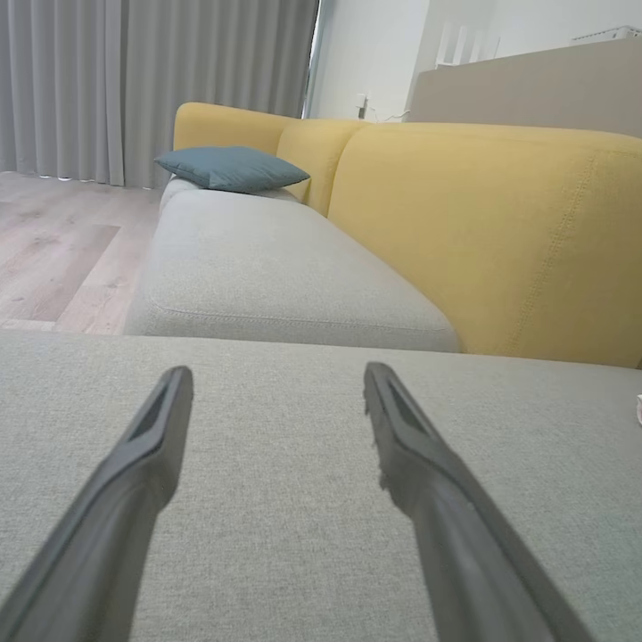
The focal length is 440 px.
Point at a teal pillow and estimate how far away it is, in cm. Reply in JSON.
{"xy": [242, 170], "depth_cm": 166.7}
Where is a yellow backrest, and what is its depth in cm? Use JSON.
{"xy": [536, 224], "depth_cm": 66.4}
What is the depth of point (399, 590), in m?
0.24
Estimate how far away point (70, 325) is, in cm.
122.9
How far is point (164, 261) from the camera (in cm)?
79.5
